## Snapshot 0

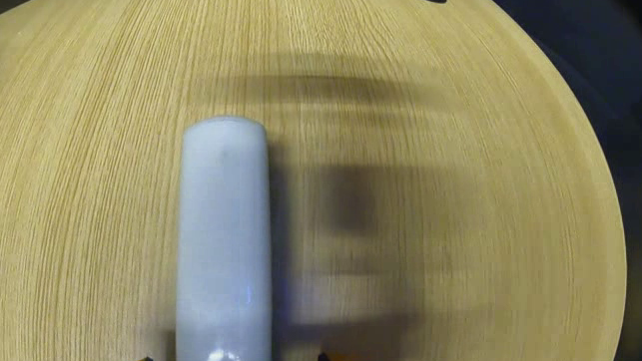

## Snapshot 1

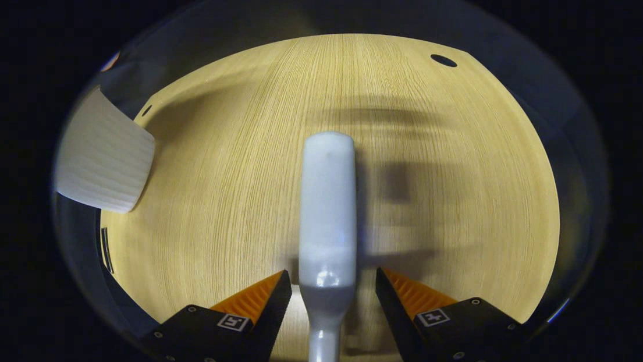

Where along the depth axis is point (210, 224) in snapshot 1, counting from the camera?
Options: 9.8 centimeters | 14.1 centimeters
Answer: 14.1 centimeters
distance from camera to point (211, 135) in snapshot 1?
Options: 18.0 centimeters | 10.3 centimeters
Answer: 18.0 centimeters
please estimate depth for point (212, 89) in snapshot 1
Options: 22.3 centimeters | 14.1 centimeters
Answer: 22.3 centimeters
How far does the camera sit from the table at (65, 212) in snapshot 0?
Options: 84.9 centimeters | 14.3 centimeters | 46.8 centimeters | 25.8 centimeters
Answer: 14.3 centimeters
